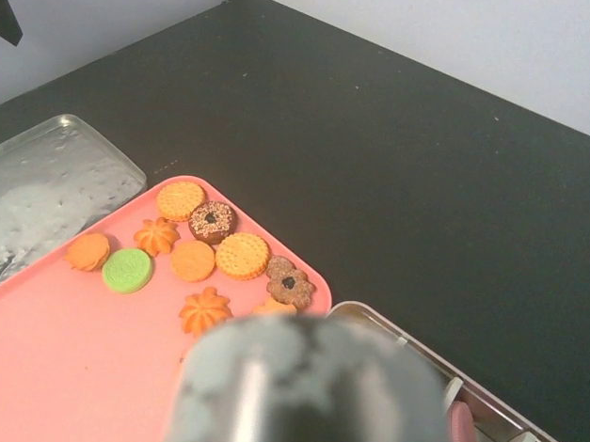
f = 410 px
**Estimate depth: pixel (79, 105). Reply in plain English.**
512 millimetres.

**When you look at this picture and think about how far things are from the camera, which would you say is nearer, pixel (578, 371) or pixel (327, 28)? Reply in plain English.**
Pixel (578, 371) is closest.

**Is pixel (71, 432) further away from the camera than pixel (502, 93)? Yes or no?**
No.

**What's the spatial distance between pixel (358, 250) and pixel (79, 105)? Reply in plain English.**
approx 406 millimetres

**So how far away from us is pixel (358, 250) in this picture? Reply in plain English.**
Roughly 386 millimetres.

**How far apart, point to point, are pixel (502, 93) and pixel (116, 281)? Reply in plain English.**
They're about 535 millimetres apart.

**the camera and pixel (116, 281) less than 200 millimetres apart? Yes or no?**
No.

